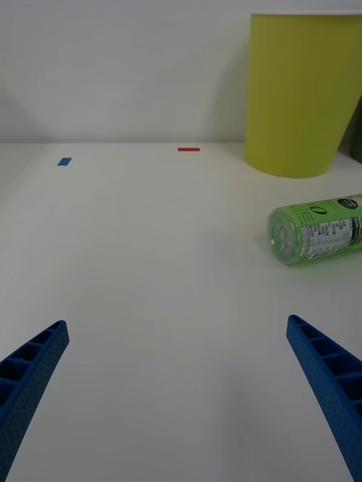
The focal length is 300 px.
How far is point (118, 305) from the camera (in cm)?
28.3
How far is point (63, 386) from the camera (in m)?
0.220
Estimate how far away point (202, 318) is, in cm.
27.1
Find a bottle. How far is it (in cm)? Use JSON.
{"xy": [296, 233], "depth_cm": 30.2}
